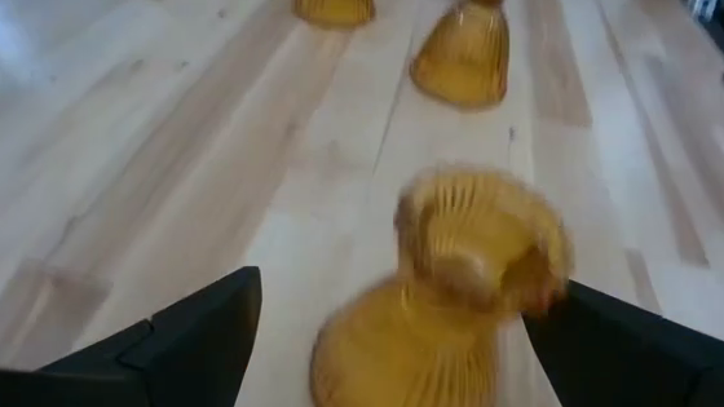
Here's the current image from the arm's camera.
Can you tell if the spot at pixel x=195, y=365 is closer to the camera than the spot at pixel x=375, y=203? Write 1 for yes and 0 for no.
Answer: 1
how far away is the spot at pixel x=322, y=132 from the camera in this shot
Answer in cm. A rough figure will do. Just the number.
Answer: 24
In this picture, how far from the camera is the spot at pixel x=524, y=355 (cm)? A rough figure will do. Just the number.
Answer: 16
Please tell me the depth of the spot at pixel x=190, y=164 as seen from the camera. Answer in cm. A rough figure will do. Just the number.
Answer: 21
Which is further off, the spot at pixel x=259, y=296 or the spot at pixel x=3, y=31?
Answer: spot at pixel x=3, y=31
